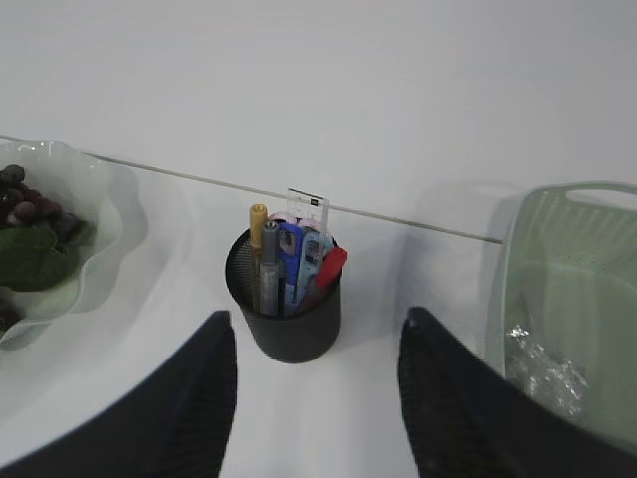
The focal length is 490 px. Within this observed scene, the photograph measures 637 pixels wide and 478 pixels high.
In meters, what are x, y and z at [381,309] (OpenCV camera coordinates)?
(0.053, 0.078, 0.428)

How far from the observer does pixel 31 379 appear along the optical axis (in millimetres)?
415

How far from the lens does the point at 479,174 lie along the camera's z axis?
49.8 cm

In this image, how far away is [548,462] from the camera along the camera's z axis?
0.06 metres

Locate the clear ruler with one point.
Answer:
(307, 213)

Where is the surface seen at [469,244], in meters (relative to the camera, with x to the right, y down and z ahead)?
(0.139, 0.023, 0.457)

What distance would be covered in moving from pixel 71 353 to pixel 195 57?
1.257 feet

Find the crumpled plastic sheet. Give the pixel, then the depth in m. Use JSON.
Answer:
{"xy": [542, 361], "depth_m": 0.354}

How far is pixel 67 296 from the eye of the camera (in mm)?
447

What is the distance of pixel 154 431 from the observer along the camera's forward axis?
2.76 inches

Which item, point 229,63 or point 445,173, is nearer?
point 445,173

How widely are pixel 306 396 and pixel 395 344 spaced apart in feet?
0.28

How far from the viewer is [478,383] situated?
0.273ft

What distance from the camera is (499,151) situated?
20.16 inches

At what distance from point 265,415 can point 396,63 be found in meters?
0.42

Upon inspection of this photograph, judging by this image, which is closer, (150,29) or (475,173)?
(475,173)

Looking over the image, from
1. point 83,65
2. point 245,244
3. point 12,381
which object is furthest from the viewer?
point 83,65

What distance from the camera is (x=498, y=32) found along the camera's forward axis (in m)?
0.61

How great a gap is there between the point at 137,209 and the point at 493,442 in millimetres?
486
